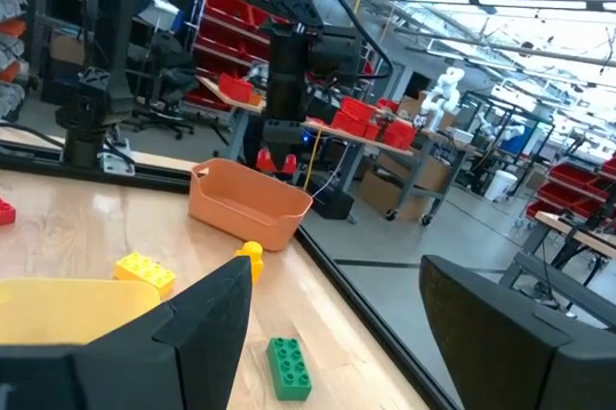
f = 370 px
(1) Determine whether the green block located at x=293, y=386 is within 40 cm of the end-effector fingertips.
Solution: Yes
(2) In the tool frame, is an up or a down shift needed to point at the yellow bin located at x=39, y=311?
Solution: Down
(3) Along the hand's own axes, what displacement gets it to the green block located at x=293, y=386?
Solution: Left: 1.6 cm; down: 22.8 cm; forward: 17.1 cm
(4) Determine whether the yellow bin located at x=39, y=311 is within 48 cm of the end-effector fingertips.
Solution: Yes
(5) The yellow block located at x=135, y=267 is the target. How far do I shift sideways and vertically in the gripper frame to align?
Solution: Left: 19.7 cm; down: 15.6 cm
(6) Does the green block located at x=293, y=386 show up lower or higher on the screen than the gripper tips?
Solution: Lower
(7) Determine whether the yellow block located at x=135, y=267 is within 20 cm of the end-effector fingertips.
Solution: No
